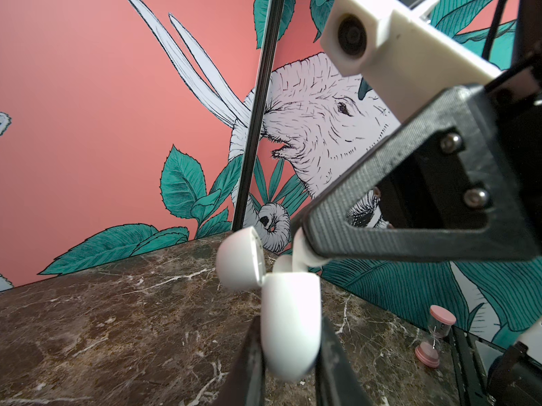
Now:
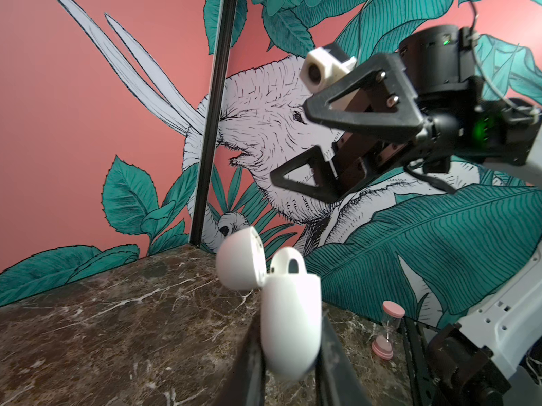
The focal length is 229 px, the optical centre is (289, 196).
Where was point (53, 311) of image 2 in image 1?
[121, 278]
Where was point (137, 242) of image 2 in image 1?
[187, 225]
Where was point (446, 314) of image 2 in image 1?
[504, 329]
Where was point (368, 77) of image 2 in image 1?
moved
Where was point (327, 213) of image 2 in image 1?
[369, 209]
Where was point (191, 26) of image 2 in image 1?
[242, 22]
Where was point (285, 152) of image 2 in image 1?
[327, 145]
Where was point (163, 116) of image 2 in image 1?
[213, 108]
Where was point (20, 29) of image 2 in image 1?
[103, 31]
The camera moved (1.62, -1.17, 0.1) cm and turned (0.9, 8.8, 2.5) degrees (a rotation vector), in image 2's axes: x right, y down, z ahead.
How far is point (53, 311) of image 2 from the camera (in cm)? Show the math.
Match in image 1: (121, 278)
Lens distortion: small, but non-square pixels can throw off triangulation
Depth by eye ≈ 42.0 cm
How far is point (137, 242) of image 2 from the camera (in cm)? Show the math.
Match in image 1: (187, 225)
Lens distortion: small
With the camera's turn undone = (187, 225) rotated by (-0.9, -8.8, -2.5) degrees = (143, 237)
Parallax in x = 143 - 137 = 6 px, too small to triangulate
Depth by eye ≈ 67.7 cm
